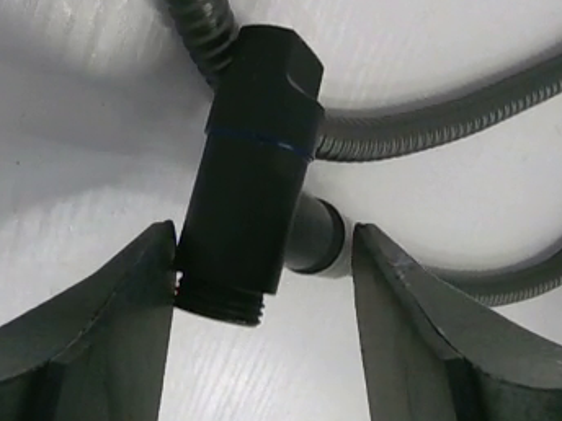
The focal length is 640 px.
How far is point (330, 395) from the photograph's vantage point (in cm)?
25.2

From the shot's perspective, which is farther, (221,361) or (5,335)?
(221,361)

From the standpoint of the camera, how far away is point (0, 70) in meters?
0.127

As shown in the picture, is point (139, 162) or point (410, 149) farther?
point (410, 149)

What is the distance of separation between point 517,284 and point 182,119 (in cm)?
19.2

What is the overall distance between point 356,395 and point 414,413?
182 millimetres

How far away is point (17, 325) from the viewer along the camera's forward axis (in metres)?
0.088

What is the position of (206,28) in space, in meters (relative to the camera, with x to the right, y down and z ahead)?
(-0.017, -0.040, 0.140)

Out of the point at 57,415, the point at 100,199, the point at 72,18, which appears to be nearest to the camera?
the point at 57,415

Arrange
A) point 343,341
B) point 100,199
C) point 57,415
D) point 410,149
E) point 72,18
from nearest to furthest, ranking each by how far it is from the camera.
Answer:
point 57,415 < point 72,18 < point 100,199 < point 410,149 < point 343,341

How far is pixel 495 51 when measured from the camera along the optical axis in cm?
22.0

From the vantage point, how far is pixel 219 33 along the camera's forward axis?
0.466 feet

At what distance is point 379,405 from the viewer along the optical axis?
0.383 feet

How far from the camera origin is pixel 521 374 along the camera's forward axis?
6.6 centimetres

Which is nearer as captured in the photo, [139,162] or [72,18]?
[72,18]

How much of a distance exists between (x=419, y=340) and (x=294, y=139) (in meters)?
0.066

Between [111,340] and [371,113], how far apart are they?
128 millimetres

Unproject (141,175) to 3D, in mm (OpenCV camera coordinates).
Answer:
(-34, -9, 158)

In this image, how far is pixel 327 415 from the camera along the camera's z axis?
25.7 cm

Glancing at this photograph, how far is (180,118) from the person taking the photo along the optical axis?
0.514ft

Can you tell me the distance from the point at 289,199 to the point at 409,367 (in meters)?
0.059

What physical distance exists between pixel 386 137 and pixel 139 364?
11.2 cm

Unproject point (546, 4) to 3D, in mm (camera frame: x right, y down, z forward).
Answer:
(96, -74, 226)
